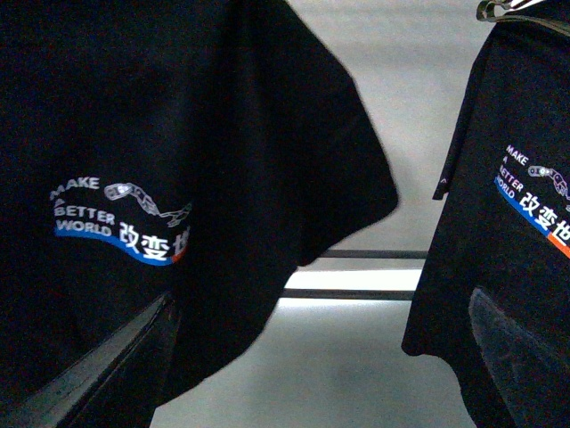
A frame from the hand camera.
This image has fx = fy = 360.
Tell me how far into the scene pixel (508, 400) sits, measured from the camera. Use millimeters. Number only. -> 84
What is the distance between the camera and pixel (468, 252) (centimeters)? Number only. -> 72.2
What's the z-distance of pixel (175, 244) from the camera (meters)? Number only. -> 0.317
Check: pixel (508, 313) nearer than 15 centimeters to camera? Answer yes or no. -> yes
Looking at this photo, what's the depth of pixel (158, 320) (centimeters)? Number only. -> 8.8
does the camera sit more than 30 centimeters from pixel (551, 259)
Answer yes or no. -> yes
